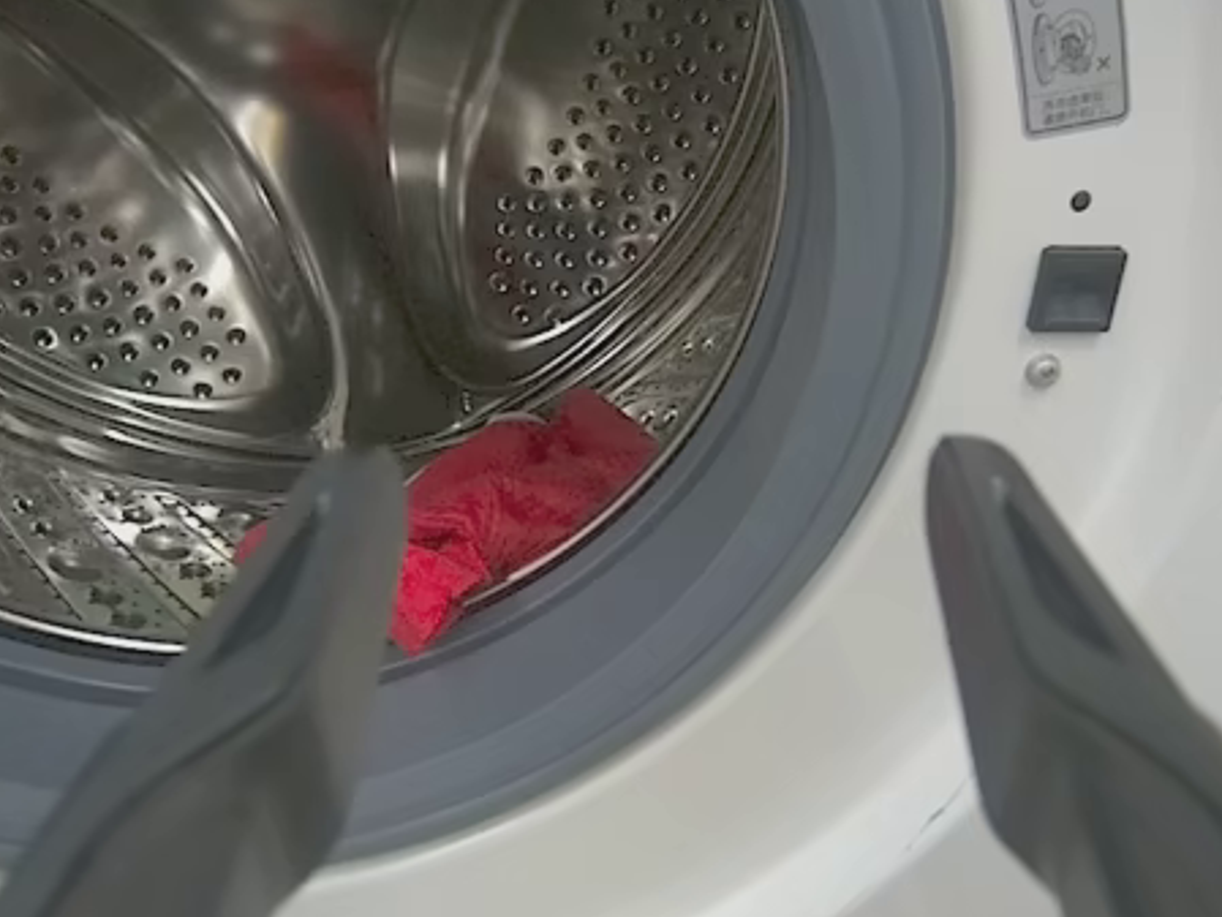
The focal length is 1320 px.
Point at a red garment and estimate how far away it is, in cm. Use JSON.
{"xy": [532, 477], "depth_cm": 39.4}
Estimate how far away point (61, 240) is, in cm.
64.9
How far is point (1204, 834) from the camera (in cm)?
6.8
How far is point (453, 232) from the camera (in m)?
0.66
